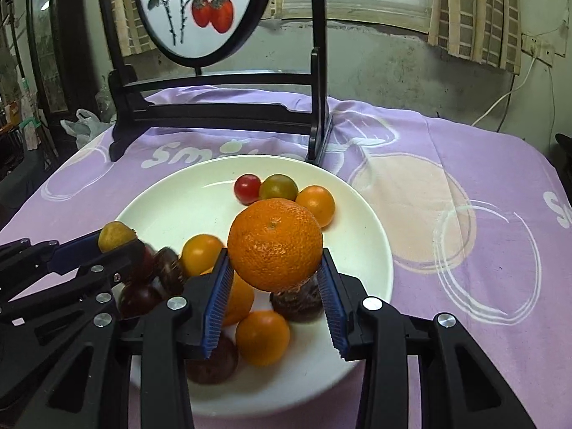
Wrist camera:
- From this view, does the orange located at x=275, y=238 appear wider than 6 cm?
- no
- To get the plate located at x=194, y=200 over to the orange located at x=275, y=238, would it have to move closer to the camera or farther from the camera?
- closer
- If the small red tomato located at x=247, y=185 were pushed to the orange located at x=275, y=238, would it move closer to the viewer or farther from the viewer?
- closer
